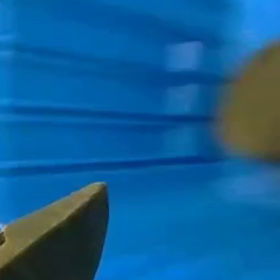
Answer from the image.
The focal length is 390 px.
Camera-to-point (x=198, y=31) range?
[A] 477 mm
[B] 175 mm
[C] 289 mm
[D] 106 mm
[C] 289 mm
Camera-to-point (x=97, y=195) range?
[A] 218 mm
[B] 21 mm
[C] 100 mm
[D] 46 mm
[C] 100 mm
Camera-to-point (x=80, y=220) range?
[A] 43 mm
[B] 90 mm
[C] 20 mm
[D] 187 mm
[B] 90 mm
Camera-to-point (x=215, y=10) range?
[A] 296 mm
[B] 1121 mm
[C] 461 mm
[D] 719 mm
[A] 296 mm
Camera-to-point (x=93, y=190) range?
[A] 57 mm
[B] 102 mm
[B] 102 mm
